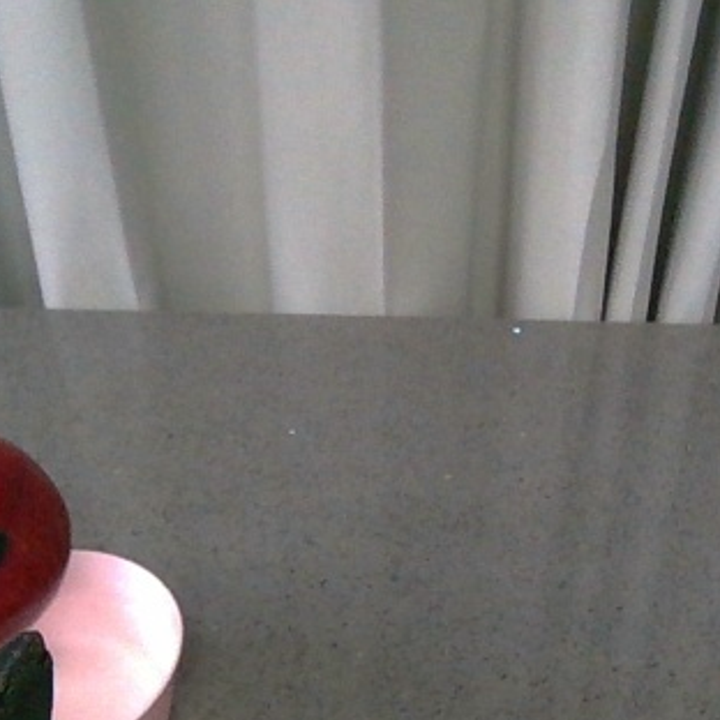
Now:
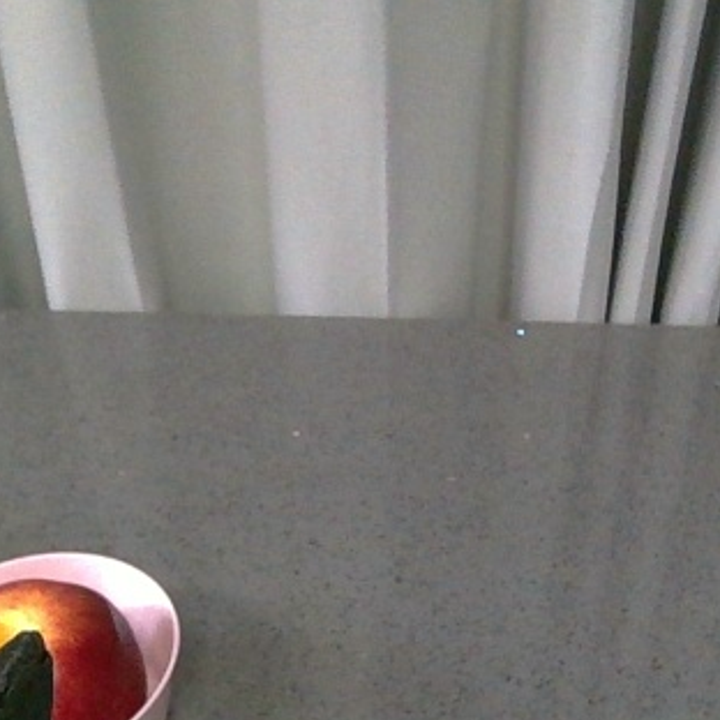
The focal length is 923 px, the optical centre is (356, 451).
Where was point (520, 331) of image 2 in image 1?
[516, 329]
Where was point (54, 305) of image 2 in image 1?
[49, 304]
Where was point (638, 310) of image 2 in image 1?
[634, 308]
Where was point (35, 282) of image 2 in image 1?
[31, 281]
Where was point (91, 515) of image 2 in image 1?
[86, 514]
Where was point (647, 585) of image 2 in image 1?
[643, 582]
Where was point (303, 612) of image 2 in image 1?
[299, 611]
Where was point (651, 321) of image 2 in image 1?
[648, 319]
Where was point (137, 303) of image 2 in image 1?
[132, 301]
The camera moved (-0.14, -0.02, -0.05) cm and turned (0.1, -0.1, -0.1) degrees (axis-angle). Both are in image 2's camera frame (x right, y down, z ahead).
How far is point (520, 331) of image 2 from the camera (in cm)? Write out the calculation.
Match in image 1: (516, 329)
Lens distortion: small
Corrected for the turn = (516, 329) rotated by (-0.1, 0.1, 0.1) degrees = (518, 331)
Parallax in x = 518 - 520 = -2 px, too small to triangulate
Estimated depth ~ 72.8 cm
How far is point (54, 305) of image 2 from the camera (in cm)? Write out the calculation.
Match in image 1: (49, 304)
Lens distortion: small
Corrected for the turn = (49, 304) rotated by (-0.1, 0.1, 0.1) degrees = (51, 305)
Parallax in x = 51 - 54 = -3 px, too small to triangulate
Estimated depth ~ 76.2 cm
